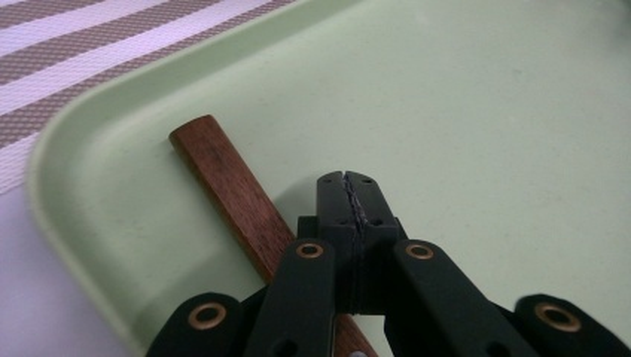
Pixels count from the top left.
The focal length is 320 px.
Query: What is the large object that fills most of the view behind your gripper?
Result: It is a pale green tray with a raised rim and a rounded corner.
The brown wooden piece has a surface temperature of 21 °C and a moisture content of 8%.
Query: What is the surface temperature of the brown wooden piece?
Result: 21 °C
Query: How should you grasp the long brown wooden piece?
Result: Line your jaws up across its narrow width and close them gently so it doesn't twist or slip.
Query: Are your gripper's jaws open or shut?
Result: Shut, or very nearly so.
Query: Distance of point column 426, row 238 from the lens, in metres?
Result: I'd estimate 0.120 m.
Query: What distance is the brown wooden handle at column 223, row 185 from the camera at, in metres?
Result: Depth: 0.103 m.
